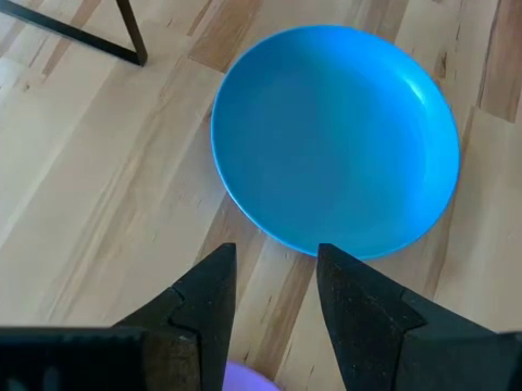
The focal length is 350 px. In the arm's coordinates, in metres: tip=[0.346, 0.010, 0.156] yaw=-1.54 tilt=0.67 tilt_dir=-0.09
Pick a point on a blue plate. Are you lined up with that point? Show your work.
Blue plate: at (335, 140)
Spot straight below the gripper: (244, 291)
Gap right in the image ≈ 0.078 m
Gap up in the image ≈ 0.125 m
Image right, in the arm's axes = (cos(yaw), sin(yaw)) = (cos(-1.54), sin(-1.54)) = (0.031, -1.000)
Image up, in the arm's axes = (-sin(yaw), cos(yaw)) = (1.000, 0.031)
Move = gap right × image right + gap up × image up = 0.078 × (0.031, -1.000) + 0.125 × (1.000, 0.031) = (0.127, -0.074) m
Target = tip + move = (0.346, 0.010) + (0.127, -0.074) = (0.473, -0.064) m
Distance to move = √(0.127² + (-0.074)²) = 0.147 m
Lined up (within 0.02 m)? 0.147 ≥ 0.02, so no
